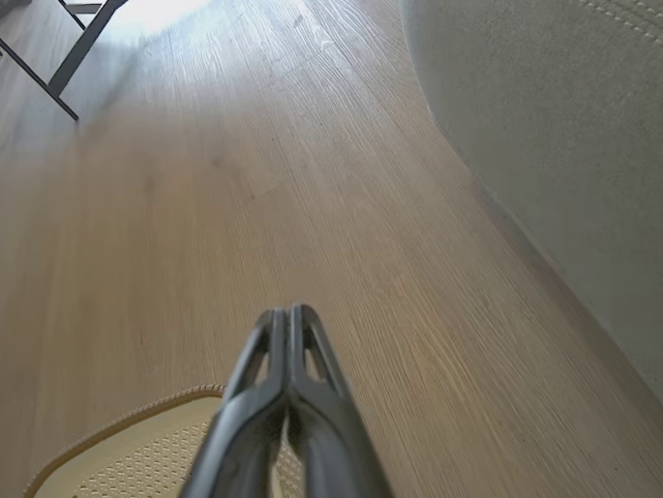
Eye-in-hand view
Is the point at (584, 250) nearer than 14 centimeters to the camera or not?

Nope

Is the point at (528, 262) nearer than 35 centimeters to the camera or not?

Nope

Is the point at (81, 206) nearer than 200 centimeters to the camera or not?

Yep

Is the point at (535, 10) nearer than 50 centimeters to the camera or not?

Yep

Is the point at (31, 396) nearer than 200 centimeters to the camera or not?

Yep

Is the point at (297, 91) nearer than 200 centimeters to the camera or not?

Yep

